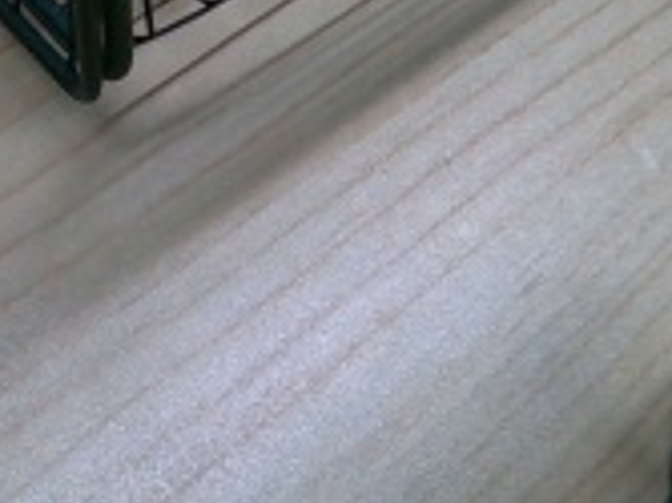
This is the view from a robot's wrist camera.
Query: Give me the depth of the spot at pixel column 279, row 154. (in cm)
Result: 12.2
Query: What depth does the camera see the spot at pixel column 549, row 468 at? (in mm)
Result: 106
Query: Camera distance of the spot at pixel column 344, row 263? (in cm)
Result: 11.5
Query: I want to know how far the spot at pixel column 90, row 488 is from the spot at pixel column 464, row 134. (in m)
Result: 0.070
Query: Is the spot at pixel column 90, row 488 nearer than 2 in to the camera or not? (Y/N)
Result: N
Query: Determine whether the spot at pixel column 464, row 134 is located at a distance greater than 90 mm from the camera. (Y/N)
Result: Y
